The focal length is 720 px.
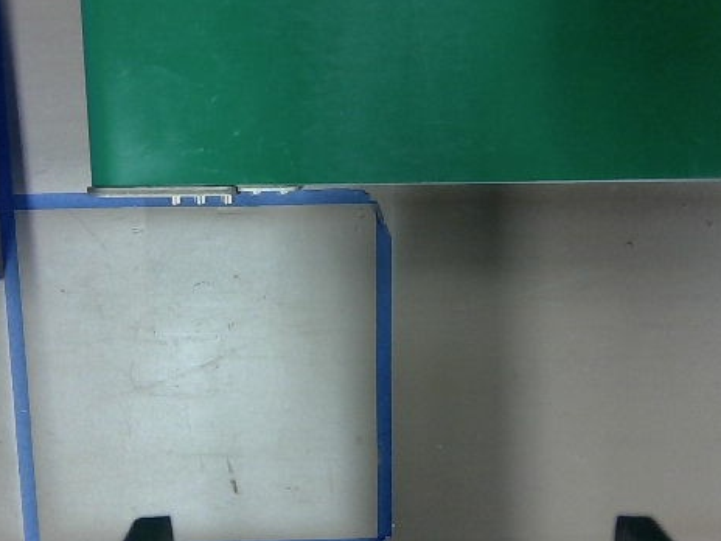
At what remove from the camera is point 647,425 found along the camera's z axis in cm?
49.2

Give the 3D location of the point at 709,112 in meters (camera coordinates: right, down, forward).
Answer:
(0.187, -0.085, 0.391)

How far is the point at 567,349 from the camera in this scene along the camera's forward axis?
0.481 metres

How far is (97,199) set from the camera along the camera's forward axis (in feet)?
1.484

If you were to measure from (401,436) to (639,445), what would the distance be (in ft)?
0.532

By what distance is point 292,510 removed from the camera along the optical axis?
48.9 centimetres

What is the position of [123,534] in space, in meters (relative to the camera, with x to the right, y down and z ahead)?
(-0.161, 0.179, 0.486)

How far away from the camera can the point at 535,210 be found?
46.7cm

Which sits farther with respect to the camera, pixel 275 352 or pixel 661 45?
pixel 275 352

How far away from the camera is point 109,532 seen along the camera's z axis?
48.5 cm

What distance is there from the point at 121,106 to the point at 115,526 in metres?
0.285

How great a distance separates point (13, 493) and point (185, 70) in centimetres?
30.9

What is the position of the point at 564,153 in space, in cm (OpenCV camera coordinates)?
(10.9, -6.3, 38.9)

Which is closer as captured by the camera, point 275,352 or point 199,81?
point 199,81

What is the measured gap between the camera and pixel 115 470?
1.572 ft

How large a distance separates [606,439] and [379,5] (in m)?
0.319

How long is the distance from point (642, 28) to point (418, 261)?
18.5cm

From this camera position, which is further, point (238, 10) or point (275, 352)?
point (275, 352)

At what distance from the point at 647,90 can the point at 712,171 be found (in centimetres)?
5.7

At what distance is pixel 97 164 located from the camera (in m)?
0.380

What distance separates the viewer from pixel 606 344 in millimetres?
482
